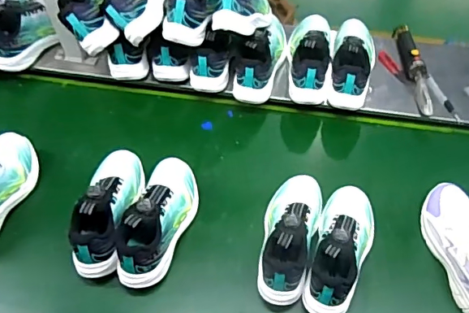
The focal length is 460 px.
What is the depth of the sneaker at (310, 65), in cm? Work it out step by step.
Edges: (310, 15), (310, 105)
Physical size across the line of sight ≈ 19.0 cm
Size in the image = 105 - 15 = 90 px
Depth = focal length * physical size / size in the image = 460 * 19.0 / 90 = 97.1 cm
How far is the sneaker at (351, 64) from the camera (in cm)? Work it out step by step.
Edges: (357, 18), (347, 110)
Physical size across the line of sight ≈ 19.5 cm
Size in the image = sqrt((357 - 347)^2 + (110 - 18)^2) = 93 px
Depth = focal length * physical size / size in the image = 460 * 19.5 / 93 = 96.5 cm
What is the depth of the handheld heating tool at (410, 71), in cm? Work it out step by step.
Edges: (397, 27), (433, 115)
Physical size across the line of sight ≈ 21.1 cm
Size in the image = sqrt((433 - 397)^2 + (115 - 27)^2) = 95 px
Depth = focal length * physical size / size in the image = 460 * 21.1 / 95 = 102.2 cm
